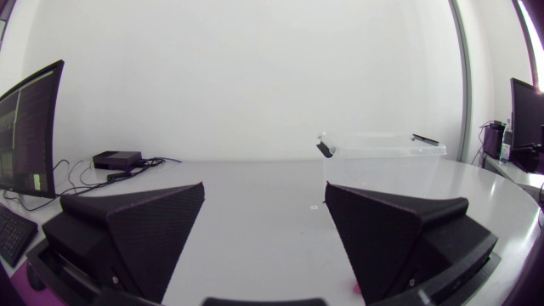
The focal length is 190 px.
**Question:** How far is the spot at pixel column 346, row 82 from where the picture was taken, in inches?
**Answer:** around 30.2 in

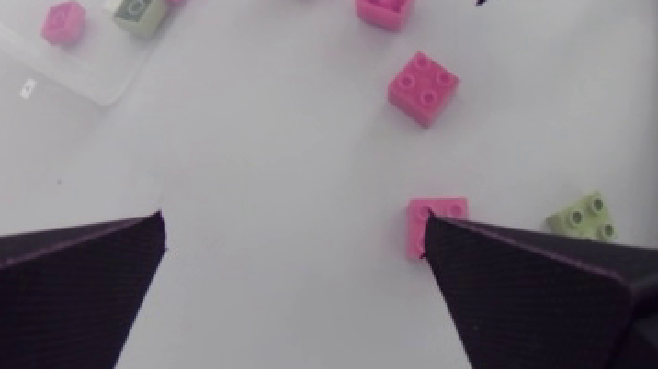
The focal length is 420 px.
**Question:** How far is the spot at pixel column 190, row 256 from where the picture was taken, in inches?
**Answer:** around 9.6 in

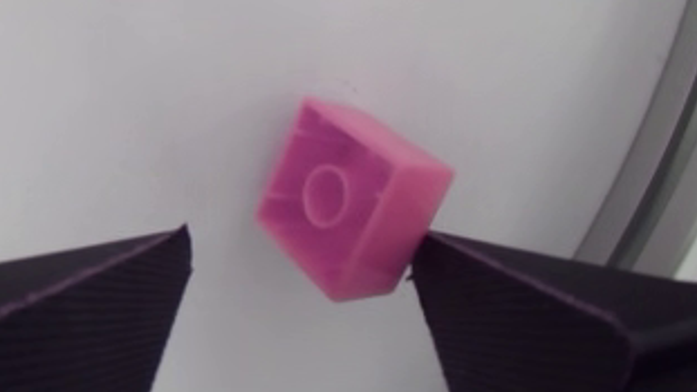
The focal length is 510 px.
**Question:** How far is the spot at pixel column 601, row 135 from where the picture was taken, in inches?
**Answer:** around 5.3 in

